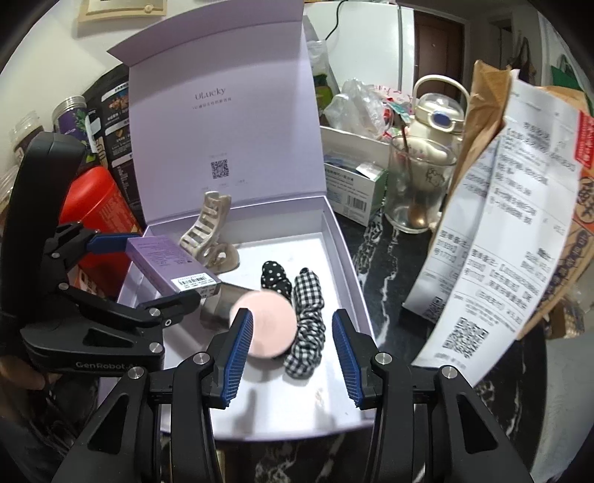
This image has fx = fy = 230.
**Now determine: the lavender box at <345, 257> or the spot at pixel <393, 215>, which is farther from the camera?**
the spot at pixel <393, 215>

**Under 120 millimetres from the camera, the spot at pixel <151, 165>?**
nope

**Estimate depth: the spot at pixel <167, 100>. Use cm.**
18.9 centimetres

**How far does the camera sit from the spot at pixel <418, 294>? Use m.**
0.171 metres

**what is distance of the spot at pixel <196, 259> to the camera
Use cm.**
21.0 centimetres

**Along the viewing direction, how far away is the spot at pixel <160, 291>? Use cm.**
15.2 centimetres

